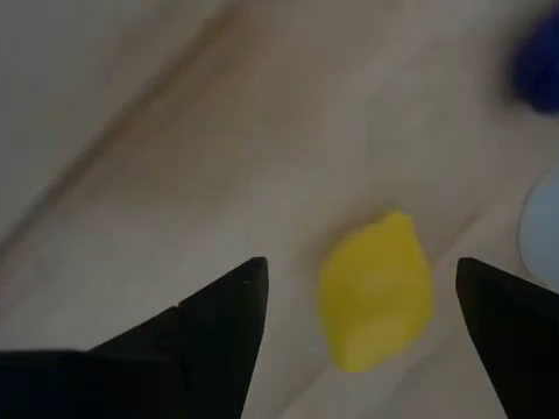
1. to point at the yellow produce seen at [376, 290] how must the gripper move in left right and up down
A. right 0.4 inches and up 1.2 inches
B. right 0.4 inches and down 1.2 inches
B
2. gripper pushed 3.9 inches where it points... still short of the yellow produce seen at [376, 290]?
A. Yes
B. No
B
